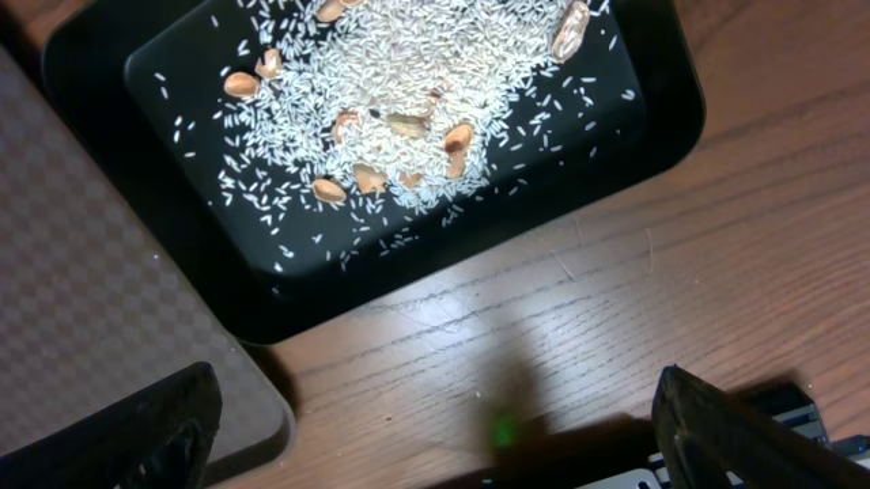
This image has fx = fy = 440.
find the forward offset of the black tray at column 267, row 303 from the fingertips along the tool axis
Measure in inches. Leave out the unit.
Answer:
6.6
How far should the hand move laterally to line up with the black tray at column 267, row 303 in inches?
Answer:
left by 4.2
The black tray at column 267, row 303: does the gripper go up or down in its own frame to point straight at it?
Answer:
down
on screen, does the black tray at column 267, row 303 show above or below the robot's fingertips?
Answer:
above
